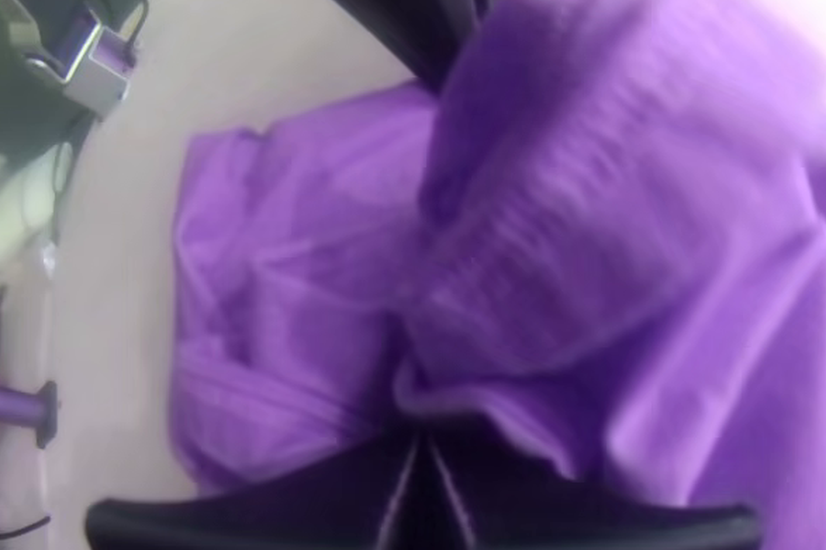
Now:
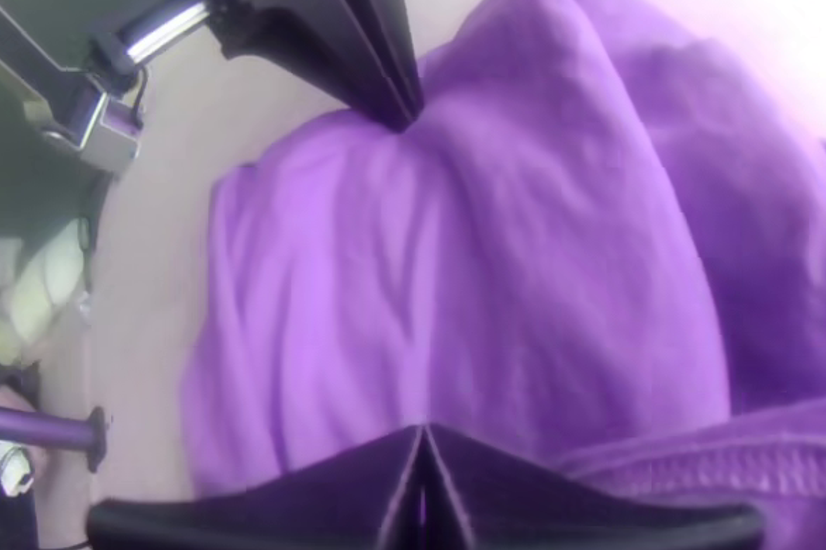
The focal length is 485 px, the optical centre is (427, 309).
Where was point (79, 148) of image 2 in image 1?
[64, 81]
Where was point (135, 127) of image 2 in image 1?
[127, 64]
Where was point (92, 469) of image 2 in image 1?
[40, 445]
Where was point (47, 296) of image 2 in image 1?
[22, 218]
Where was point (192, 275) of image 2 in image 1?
[164, 263]
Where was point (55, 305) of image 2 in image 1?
[29, 229]
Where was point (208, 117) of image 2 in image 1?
[207, 69]
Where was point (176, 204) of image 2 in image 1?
[157, 168]
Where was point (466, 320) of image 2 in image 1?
hidden
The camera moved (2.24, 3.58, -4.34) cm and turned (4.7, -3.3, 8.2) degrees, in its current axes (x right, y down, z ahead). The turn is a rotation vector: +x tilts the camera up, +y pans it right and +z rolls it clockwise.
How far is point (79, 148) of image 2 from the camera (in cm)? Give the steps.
Match in image 1: (64, 81)
Lens distortion: too large to triangulate
Depth ≈ 42.2 cm
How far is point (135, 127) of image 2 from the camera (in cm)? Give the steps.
Match in image 1: (127, 64)
Lens distortion: too large to triangulate
Depth ≈ 46.4 cm
